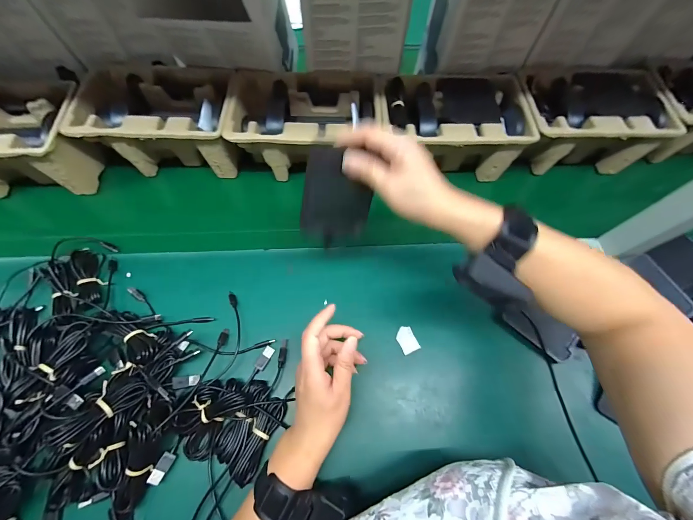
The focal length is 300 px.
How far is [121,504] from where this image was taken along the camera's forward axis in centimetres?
30.5

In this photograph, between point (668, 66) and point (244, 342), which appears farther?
point (668, 66)

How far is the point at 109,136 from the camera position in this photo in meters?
0.43

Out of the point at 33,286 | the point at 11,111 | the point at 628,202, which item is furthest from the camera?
the point at 628,202

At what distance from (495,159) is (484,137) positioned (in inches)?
3.11

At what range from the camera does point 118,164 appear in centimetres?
51.6

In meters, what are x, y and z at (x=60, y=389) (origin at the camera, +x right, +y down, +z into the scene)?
(-0.315, 0.142, 0.328)

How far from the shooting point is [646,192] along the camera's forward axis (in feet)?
1.99

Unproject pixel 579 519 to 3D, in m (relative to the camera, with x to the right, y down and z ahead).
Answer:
(0.144, 0.159, 0.183)

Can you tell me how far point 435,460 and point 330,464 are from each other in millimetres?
124

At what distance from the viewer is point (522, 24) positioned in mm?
451

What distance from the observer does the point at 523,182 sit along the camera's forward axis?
0.57 meters

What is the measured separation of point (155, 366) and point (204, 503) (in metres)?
0.16

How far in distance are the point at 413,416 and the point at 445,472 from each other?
118 mm

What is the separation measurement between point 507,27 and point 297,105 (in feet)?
1.11

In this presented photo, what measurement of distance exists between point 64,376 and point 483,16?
0.71m

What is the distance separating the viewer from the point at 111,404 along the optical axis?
12.49 inches

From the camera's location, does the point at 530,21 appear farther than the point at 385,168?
Yes

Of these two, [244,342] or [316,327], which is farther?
[244,342]

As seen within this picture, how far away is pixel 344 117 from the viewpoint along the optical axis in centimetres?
46.9

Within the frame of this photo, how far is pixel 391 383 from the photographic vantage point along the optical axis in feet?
1.26

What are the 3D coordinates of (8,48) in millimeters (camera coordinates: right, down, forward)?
(-520, -325, 460)

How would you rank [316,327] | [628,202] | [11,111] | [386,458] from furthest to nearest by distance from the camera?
[628,202] → [11,111] → [386,458] → [316,327]
